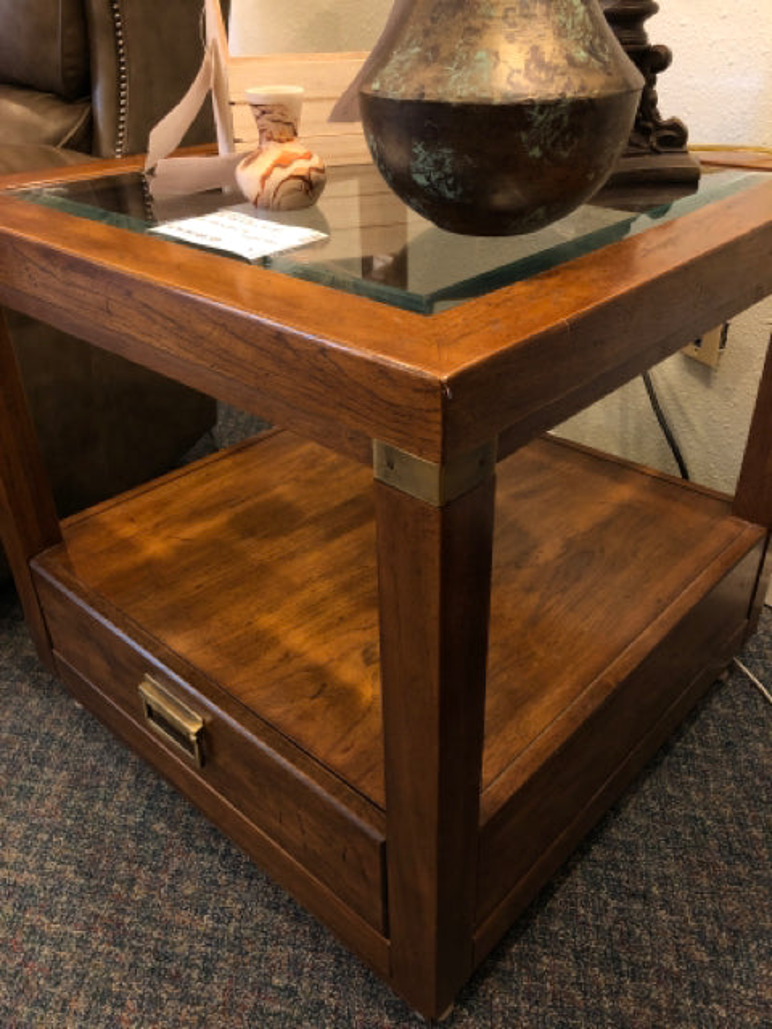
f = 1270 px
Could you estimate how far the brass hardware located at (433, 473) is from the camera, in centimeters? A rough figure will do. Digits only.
86

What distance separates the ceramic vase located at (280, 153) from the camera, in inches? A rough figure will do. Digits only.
46

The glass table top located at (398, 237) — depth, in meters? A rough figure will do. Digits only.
1.06

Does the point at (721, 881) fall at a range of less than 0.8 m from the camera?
no

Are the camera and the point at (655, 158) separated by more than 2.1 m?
no

